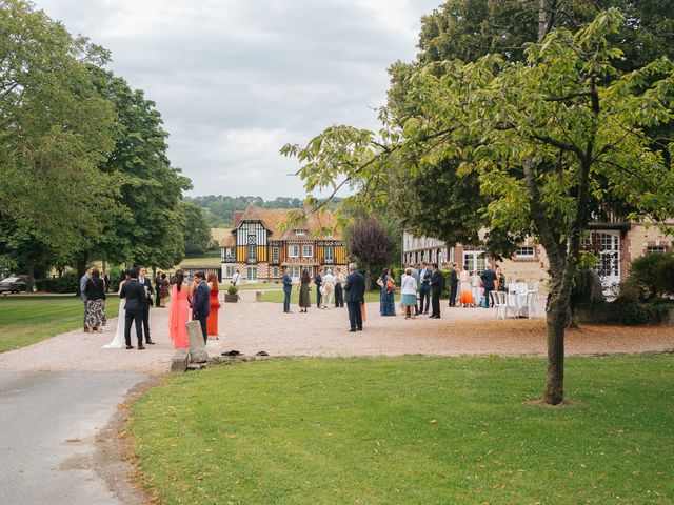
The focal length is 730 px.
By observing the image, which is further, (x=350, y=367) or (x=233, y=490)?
(x=350, y=367)

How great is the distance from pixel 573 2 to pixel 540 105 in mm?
9866

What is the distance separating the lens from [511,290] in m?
25.6

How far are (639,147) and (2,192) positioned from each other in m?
21.8

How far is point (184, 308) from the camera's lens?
16578mm

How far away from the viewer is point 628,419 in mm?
8102

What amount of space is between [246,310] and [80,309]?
25.5ft

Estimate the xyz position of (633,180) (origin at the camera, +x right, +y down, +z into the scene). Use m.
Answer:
(3.90, -0.95, 9.55)

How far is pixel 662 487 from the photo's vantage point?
18.7 ft

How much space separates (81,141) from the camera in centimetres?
2889

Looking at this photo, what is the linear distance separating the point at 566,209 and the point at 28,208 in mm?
22010

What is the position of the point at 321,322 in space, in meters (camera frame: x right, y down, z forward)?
(-0.51, 2.33, 24.19)

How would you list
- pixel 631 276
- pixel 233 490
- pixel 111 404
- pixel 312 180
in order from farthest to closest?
pixel 631 276
pixel 111 404
pixel 312 180
pixel 233 490

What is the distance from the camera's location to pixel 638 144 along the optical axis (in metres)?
10.1

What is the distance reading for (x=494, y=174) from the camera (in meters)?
10.2

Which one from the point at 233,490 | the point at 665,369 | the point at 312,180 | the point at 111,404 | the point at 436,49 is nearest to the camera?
the point at 233,490

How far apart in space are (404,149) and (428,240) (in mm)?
46152

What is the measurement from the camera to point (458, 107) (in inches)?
320

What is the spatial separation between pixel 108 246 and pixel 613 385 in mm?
37830

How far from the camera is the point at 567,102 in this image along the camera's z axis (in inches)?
368

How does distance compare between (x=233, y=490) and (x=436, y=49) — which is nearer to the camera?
(x=233, y=490)

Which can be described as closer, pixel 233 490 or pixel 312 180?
pixel 233 490

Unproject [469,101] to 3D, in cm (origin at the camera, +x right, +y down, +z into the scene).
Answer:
(141, -161, 776)
